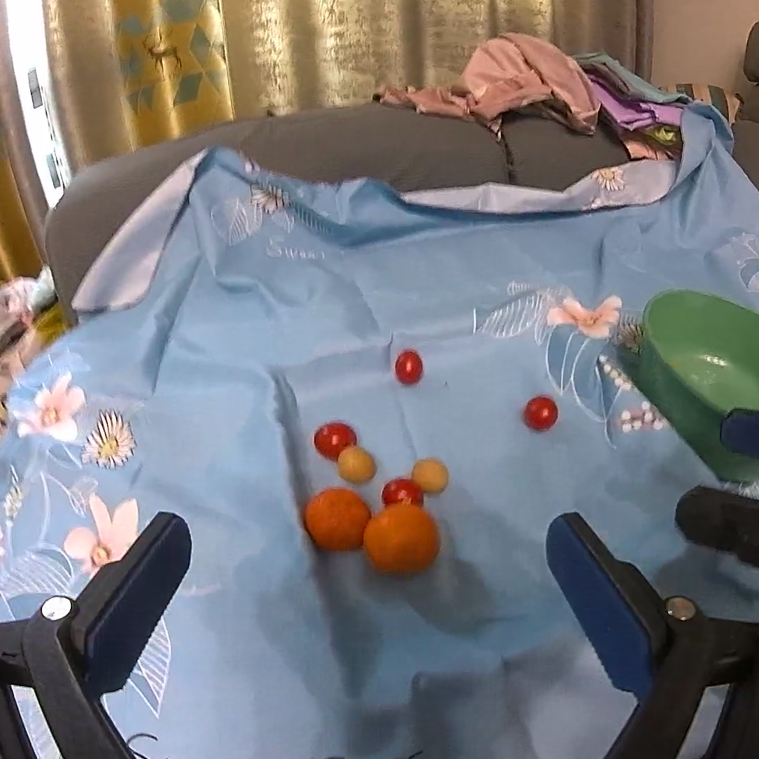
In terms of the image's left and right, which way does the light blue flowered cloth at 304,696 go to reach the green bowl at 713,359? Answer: right
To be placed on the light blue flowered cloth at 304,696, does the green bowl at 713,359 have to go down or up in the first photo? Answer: down
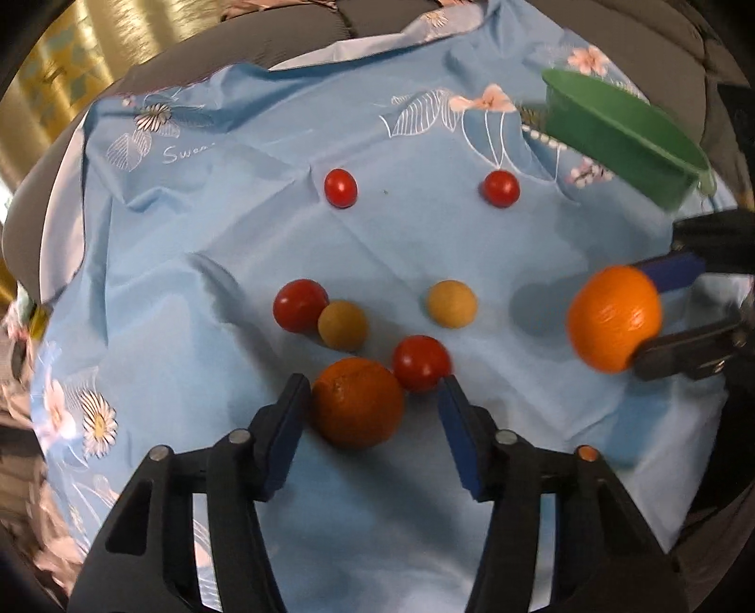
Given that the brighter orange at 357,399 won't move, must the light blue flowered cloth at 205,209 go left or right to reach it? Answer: right
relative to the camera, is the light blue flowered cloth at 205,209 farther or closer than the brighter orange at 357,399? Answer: farther
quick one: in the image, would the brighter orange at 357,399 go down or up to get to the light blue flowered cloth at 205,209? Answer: up
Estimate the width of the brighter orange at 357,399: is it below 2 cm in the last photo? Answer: no
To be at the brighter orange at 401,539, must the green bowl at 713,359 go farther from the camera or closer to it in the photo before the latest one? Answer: closer
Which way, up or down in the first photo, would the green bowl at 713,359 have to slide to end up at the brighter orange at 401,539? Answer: down
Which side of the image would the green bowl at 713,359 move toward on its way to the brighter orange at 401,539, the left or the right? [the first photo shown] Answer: left
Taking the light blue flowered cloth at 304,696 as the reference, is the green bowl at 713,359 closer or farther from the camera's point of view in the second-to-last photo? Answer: farther
